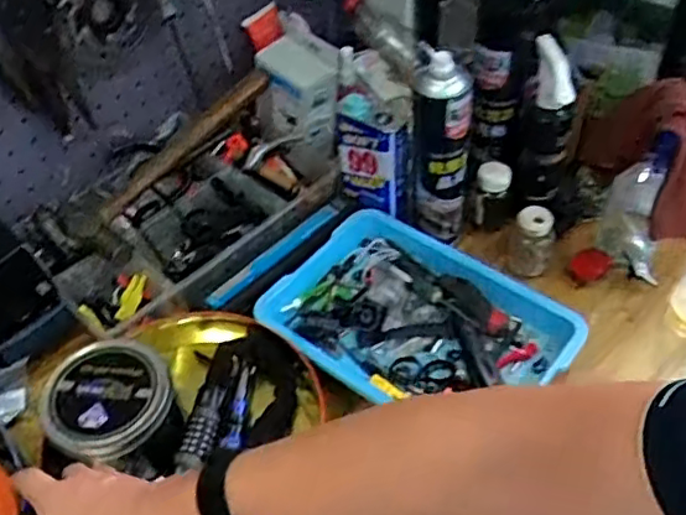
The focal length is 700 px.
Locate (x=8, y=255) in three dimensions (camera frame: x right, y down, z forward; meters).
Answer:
(-0.357, -0.002, 0.749)

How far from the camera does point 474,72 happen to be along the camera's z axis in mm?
860

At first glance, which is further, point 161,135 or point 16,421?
point 161,135

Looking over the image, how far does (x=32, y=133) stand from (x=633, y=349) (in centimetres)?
76.0

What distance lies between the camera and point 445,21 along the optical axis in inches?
49.02

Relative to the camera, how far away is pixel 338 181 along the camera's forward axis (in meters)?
0.932

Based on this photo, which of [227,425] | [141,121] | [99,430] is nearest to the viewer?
[99,430]

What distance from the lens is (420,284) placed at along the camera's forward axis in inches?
33.07

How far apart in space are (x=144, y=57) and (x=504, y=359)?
1.873 feet

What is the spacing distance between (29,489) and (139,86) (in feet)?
1.764

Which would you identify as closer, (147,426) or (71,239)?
(147,426)

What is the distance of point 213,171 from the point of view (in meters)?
0.930

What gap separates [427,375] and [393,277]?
124 mm

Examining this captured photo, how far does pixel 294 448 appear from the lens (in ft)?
1.356

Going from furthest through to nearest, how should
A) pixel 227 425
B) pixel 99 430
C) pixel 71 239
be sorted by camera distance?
1. pixel 71 239
2. pixel 227 425
3. pixel 99 430

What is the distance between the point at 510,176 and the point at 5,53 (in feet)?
1.994

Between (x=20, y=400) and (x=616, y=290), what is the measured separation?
0.721 meters

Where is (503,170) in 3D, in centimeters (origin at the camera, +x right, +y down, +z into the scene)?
(20.8, -11.3, 91.3)

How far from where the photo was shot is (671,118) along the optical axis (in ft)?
2.429

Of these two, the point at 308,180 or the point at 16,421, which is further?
the point at 308,180

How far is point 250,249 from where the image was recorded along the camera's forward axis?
2.940ft

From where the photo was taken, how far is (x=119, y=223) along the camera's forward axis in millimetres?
904

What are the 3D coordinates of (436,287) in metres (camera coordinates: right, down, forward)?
(0.112, 0.036, 0.839)
